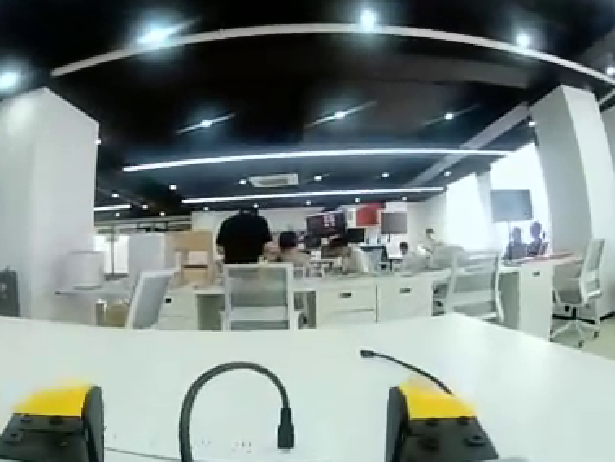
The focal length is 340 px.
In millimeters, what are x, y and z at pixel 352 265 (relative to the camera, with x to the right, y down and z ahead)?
(562, 432, 4244)

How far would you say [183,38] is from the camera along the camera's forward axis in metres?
2.299

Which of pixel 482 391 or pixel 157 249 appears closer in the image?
pixel 482 391

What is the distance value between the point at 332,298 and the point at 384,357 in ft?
5.378

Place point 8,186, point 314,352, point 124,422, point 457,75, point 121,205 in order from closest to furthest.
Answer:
point 124,422 < point 314,352 < point 8,186 < point 457,75 < point 121,205

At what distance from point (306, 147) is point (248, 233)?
2.712 meters

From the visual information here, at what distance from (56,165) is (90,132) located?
2.261 ft

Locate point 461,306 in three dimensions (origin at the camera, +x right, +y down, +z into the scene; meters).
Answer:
(1.143, 0.544, 2.304)

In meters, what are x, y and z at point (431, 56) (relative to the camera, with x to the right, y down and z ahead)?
(1.421, -1.832, 3.198)

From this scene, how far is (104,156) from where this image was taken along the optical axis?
4740 mm

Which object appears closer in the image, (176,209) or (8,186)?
(8,186)

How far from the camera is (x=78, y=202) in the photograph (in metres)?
2.696

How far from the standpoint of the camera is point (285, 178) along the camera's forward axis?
546.7 cm

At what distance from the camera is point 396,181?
5.833m

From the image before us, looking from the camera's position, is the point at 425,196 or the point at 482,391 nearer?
the point at 482,391

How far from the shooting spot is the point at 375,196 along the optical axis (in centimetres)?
592.4

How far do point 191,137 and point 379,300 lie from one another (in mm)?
3845

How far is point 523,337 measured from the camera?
58.1 centimetres

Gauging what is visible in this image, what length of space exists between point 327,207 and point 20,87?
15.988 ft

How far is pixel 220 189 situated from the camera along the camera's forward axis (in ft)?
17.789

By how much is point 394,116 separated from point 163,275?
169.57 inches

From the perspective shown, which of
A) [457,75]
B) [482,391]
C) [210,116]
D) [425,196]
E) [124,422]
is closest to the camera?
[124,422]

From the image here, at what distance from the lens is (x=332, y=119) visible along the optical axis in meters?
4.686
